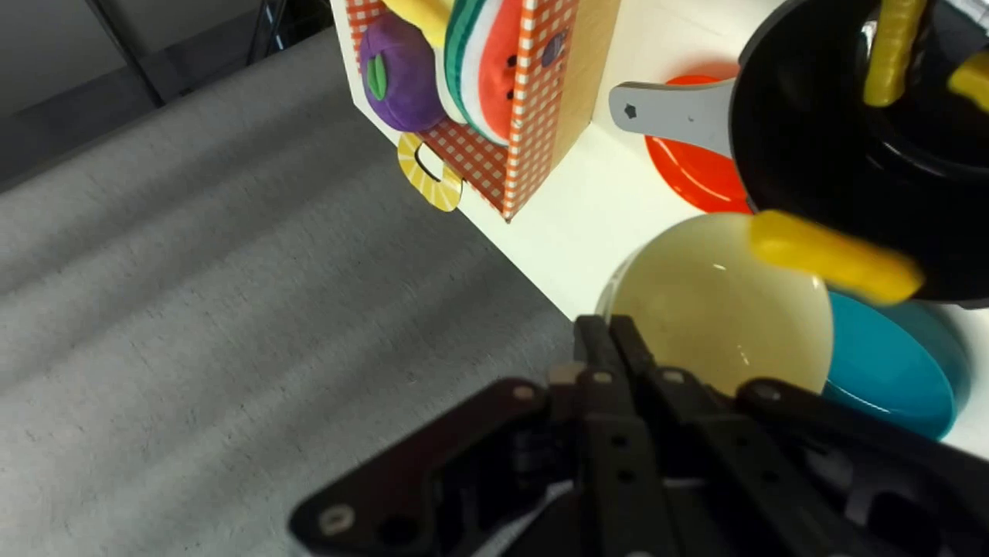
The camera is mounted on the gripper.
true width of the blurred yellow stick = 1.7cm
the teal bowl at [888, 372] distance from the blurred yellow stick at [838, 259] = 20.1cm
front-most of the cream bowl at [718, 309], the red plate = the cream bowl
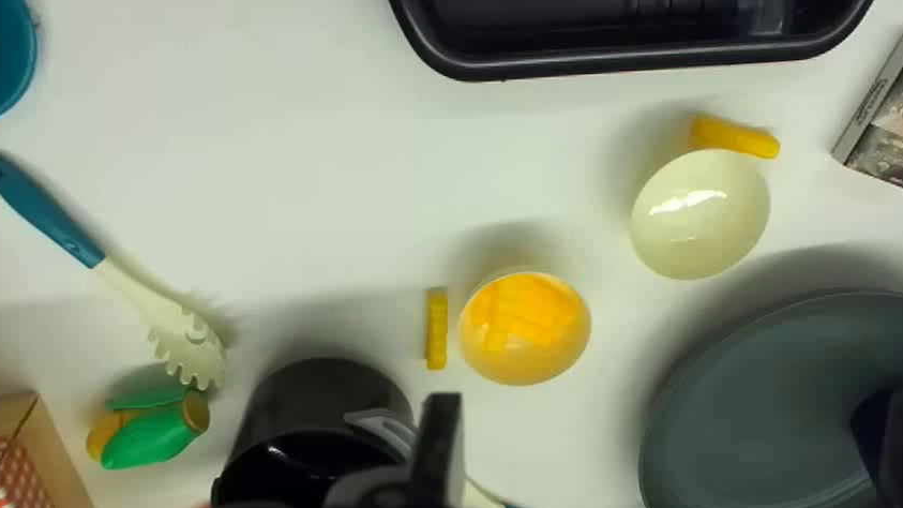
true width of the cream bowl at [694, 235] = 8.2cm
the grey plate at [752, 433] distance from the black pot at [302, 397] = 32.9cm
front-most of the blue dish, the grey plate = the blue dish
